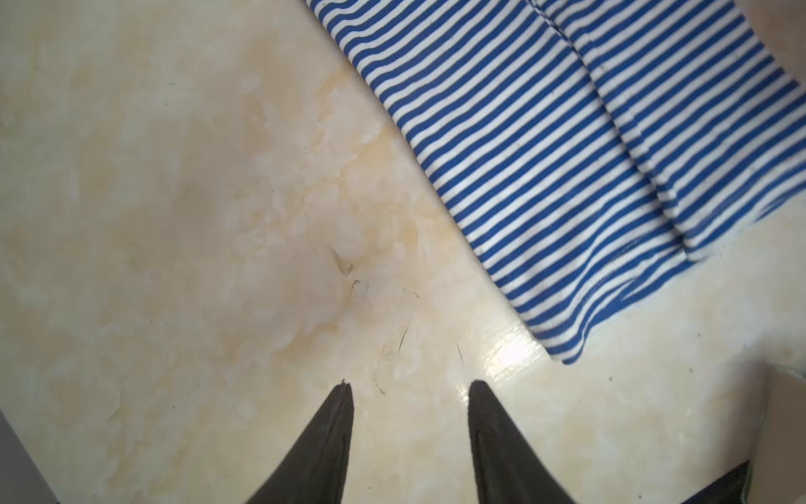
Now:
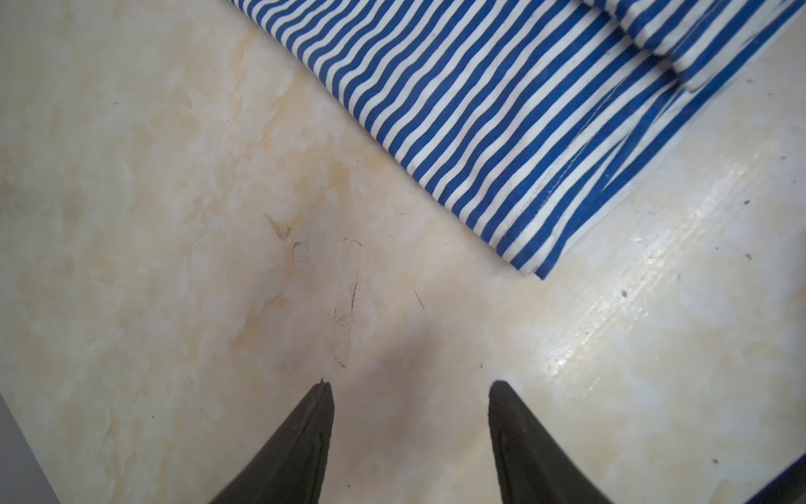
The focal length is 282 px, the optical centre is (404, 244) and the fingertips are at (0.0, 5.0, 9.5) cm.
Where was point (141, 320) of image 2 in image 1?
[172, 314]
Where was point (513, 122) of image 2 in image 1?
[568, 242]
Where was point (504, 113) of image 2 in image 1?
[563, 232]
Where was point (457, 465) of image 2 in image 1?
[464, 480]
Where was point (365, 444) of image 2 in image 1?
[390, 457]
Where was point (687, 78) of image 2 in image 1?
[690, 252]
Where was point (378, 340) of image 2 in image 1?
[418, 377]
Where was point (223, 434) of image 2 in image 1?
[252, 433]
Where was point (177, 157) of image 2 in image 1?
[240, 165]
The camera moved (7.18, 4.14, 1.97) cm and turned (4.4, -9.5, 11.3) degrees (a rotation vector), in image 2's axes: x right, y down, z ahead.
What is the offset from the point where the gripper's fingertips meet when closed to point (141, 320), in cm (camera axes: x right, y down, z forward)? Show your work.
Match in image 1: (172, 314)
Lens distortion: small
Corrected for the turn = (172, 314) rotated by (-4.4, 9.5, -11.3) degrees = (254, 365)
Disparity in x = 254 - 141 = 113 px
Pixels from centre = 254 - 404 = -150 px
Depth = (focal length · move right - pixels from centre · move ahead) / disparity = (282 · 7.18 - (-150) · 1.97) / 113 = (2024.76 - (-295.5)) / 113 = 2320.26 / 113 = 20.5 cm
Right of the camera ≈ -19.2 cm
Down from the camera ≈ 5.2 cm
Offset = (right, down, depth) - fingertips = (-19.2, 5.2, 20.5) - (0.0, 5.0, 9.5) = (-19.2, 0.2, 11.0) cm
Would the fingertips close on that exact spot? no
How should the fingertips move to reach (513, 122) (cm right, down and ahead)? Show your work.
Match in image 1: (568, 242)
Lens distortion: small
Corrected for the turn = (568, 242) rotated by (-4.4, 9.5, -11.3) degrees = (635, 224)
Disparity in x = 635 - 513 = 122 px
Pixels from centre = 635 - 404 = 231 px
Depth = (focal length · move right - pixels from centre · move ahead) / disparity = (282 · 7.18 - 231 · 1.97) / 122 = (2024.76 - 455.07) / 122 = 1569.69 / 122 = 12.9 cm
Right of the camera ≈ 4.9 cm
Down from the camera ≈ -5.2 cm
Offset = (right, down, depth) - fingertips = (4.9, -5.2, 12.9) - (0.0, 5.0, 9.5) = (4.9, -10.2, 3.4) cm
Would the fingertips close on that exact spot? no
